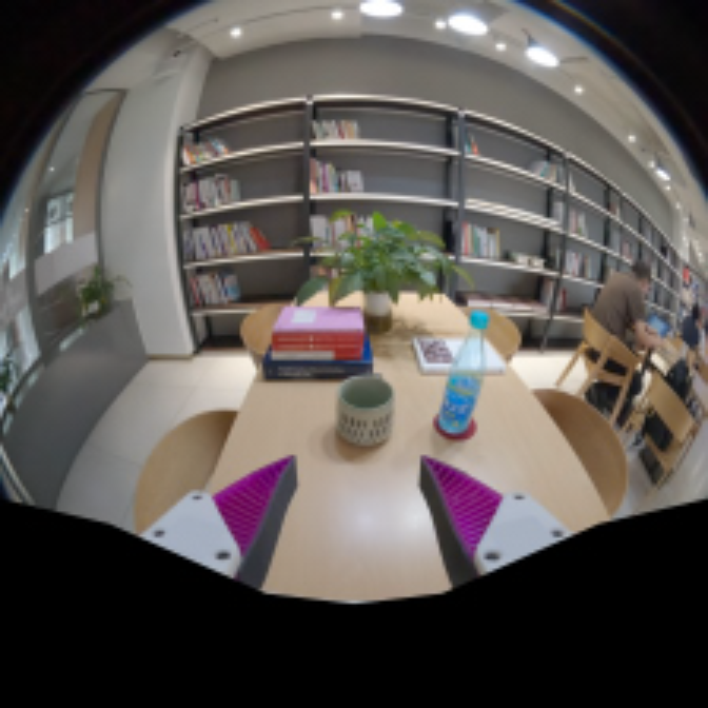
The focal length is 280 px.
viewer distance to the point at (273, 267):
219.2 cm.
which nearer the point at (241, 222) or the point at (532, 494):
The point at (532, 494).
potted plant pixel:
(387, 254)
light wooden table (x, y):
(349, 507)
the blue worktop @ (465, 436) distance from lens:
Not in frame.
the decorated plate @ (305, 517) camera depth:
Decorated plate not found.
